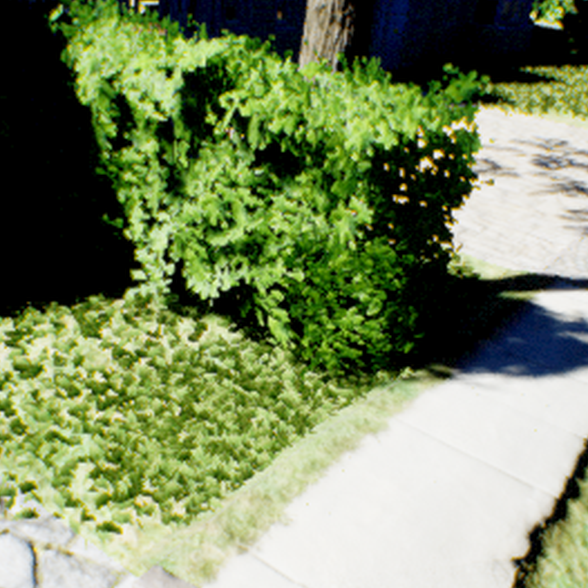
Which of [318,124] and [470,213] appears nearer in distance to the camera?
[318,124]

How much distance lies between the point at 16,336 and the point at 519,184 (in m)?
8.79

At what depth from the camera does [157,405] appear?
16.6 feet

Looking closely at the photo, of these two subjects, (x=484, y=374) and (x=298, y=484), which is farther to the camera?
(x=484, y=374)

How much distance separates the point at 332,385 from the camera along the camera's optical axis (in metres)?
5.52

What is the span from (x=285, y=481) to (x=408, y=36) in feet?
70.5

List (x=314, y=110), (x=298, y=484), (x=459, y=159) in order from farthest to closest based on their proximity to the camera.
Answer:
(x=459, y=159)
(x=314, y=110)
(x=298, y=484)

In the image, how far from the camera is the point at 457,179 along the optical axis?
5377 millimetres

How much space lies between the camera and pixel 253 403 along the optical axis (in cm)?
523

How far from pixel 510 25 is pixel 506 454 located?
30.0 metres

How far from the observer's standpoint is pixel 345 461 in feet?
15.2

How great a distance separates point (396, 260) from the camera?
518 cm

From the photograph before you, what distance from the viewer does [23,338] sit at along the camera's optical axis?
5.67 metres

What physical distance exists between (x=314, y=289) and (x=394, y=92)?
1623 millimetres

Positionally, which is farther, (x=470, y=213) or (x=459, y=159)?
(x=470, y=213)

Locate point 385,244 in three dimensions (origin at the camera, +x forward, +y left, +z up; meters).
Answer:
(5.20, -0.66, 0.34)

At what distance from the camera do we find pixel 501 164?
12910 mm

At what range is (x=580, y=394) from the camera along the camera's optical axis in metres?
5.77

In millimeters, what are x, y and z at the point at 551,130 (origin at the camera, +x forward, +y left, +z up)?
(16240, -5730, 3573)

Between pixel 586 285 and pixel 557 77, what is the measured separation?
18.8m

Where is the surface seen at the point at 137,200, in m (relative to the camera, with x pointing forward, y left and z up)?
(6.14, 1.33, 0.78)

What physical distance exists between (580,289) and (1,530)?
6.29 m

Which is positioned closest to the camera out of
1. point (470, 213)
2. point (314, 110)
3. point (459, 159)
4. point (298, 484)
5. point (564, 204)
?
point (298, 484)
